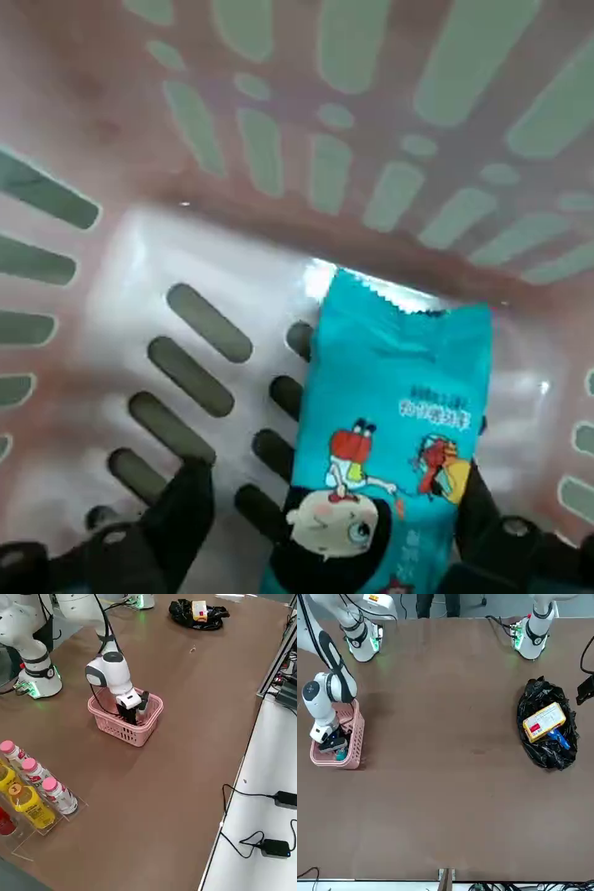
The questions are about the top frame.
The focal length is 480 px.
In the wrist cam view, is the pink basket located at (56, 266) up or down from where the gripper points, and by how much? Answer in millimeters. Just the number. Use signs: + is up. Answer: 66
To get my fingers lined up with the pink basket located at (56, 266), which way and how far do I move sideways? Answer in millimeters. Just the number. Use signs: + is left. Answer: 73
